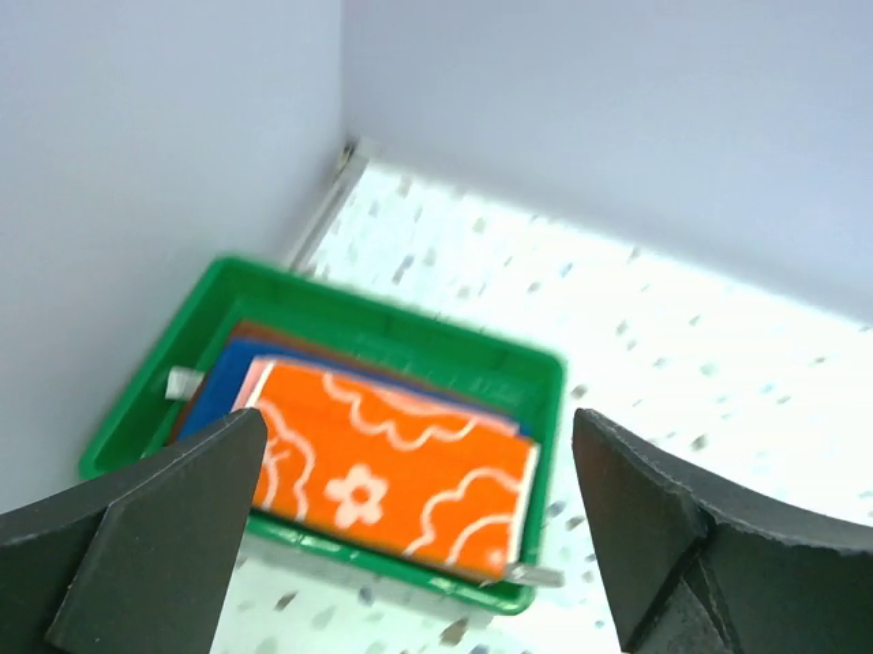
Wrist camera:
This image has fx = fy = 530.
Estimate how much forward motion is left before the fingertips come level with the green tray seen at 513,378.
approximately 261 mm

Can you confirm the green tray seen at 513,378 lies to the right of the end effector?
yes

